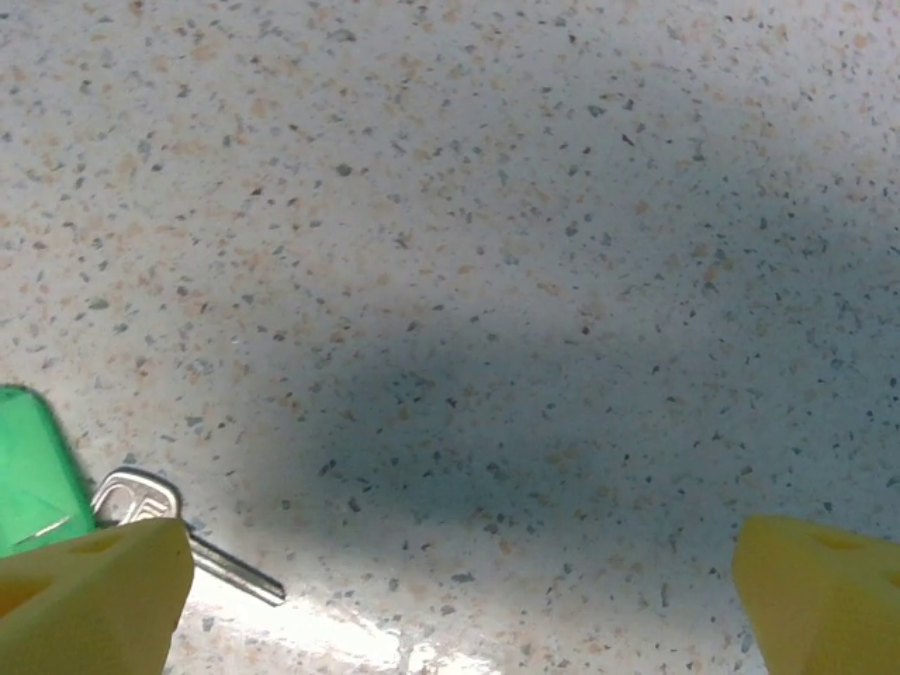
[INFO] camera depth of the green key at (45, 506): 130 millimeters.
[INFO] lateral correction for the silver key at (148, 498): Left.
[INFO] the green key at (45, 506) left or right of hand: Left.
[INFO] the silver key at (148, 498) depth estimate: 135 millimeters.
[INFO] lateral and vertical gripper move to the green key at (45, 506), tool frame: 98 millimeters to the left; 20 millimeters down.
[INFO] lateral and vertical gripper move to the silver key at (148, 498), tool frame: 76 millimeters to the left; 22 millimeters down.
